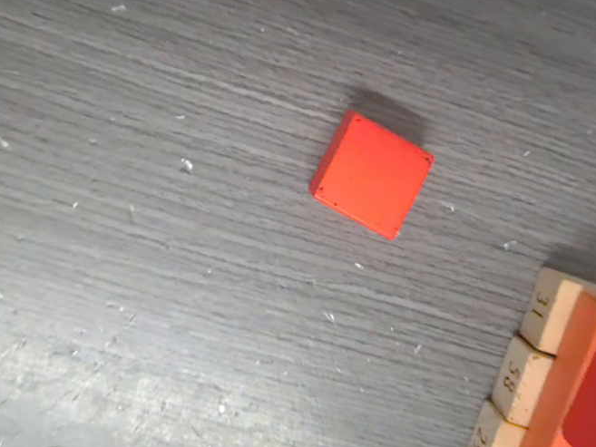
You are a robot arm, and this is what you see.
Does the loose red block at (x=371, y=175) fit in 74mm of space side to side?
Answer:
Yes.
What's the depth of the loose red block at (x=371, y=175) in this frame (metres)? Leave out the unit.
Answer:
0.193
